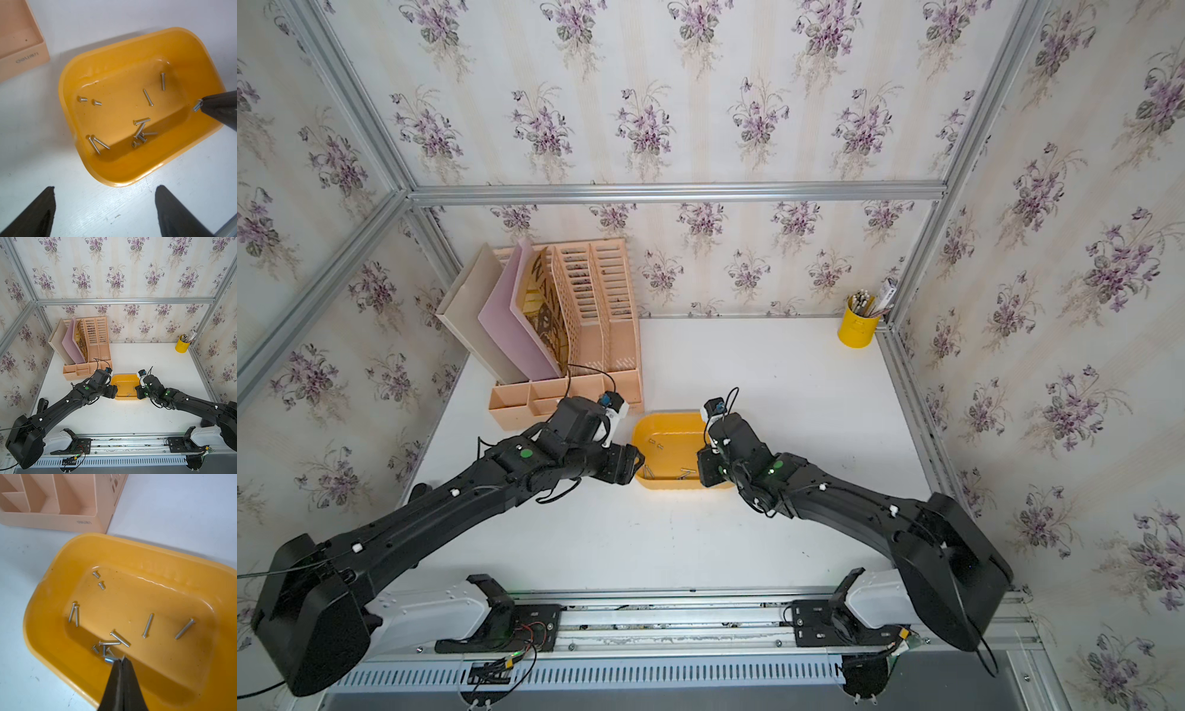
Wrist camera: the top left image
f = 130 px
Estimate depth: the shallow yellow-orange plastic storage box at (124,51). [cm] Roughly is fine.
I'd estimate 20 cm.
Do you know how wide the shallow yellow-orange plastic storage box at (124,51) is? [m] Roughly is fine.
Probably around 0.17 m.
